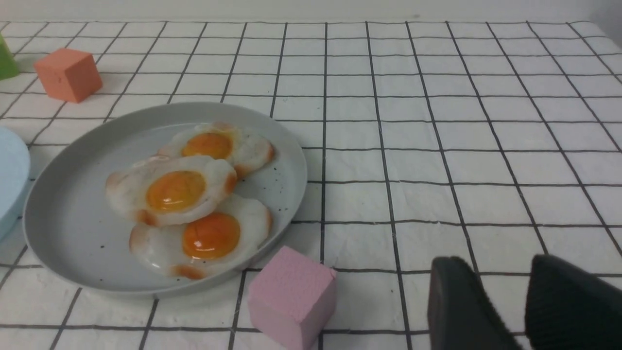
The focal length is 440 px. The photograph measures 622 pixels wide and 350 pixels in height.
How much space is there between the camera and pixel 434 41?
495 millimetres

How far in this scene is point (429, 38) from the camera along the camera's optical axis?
19.64 inches

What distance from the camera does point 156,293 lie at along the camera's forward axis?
24.4cm

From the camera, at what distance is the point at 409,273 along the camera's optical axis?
0.268 meters

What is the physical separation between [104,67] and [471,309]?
470mm

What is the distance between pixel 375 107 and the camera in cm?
40.0

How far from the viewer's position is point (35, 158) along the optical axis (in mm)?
349

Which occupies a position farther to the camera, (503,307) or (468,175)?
(468,175)

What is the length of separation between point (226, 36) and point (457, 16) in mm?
275

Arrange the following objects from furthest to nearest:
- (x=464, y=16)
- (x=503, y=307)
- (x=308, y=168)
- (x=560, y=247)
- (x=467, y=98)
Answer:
(x=464, y=16) → (x=467, y=98) → (x=308, y=168) → (x=560, y=247) → (x=503, y=307)

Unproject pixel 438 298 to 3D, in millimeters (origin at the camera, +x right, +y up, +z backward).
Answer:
(24, -23, -89)

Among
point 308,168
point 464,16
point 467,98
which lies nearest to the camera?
point 308,168

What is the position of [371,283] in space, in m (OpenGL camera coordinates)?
(0.030, -0.060, -0.263)

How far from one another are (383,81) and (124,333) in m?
0.312

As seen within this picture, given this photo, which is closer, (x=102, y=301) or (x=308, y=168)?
(x=102, y=301)

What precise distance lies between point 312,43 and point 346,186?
23.1 cm

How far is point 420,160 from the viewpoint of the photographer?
345 millimetres

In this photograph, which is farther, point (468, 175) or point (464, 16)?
point (464, 16)

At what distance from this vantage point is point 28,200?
287 mm

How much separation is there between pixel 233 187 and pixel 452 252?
148 mm

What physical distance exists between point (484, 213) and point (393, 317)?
107 mm

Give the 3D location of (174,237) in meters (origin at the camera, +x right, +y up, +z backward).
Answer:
(-0.093, -0.035, -0.281)

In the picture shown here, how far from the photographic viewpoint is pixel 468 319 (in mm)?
81
